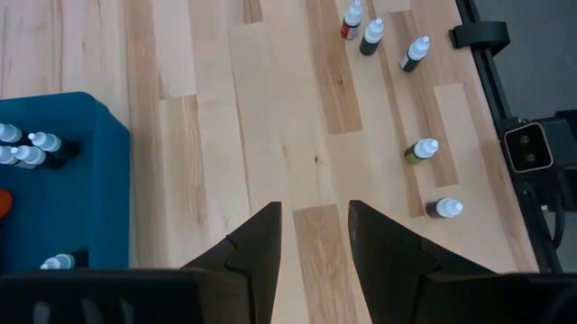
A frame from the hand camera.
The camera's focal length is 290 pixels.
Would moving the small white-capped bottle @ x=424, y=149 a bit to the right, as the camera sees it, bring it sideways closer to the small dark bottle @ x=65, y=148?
No
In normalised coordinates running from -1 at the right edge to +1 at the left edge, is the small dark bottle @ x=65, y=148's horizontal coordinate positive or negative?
Positive
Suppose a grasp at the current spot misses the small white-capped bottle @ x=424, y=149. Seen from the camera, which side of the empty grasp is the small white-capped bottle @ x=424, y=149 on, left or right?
Right
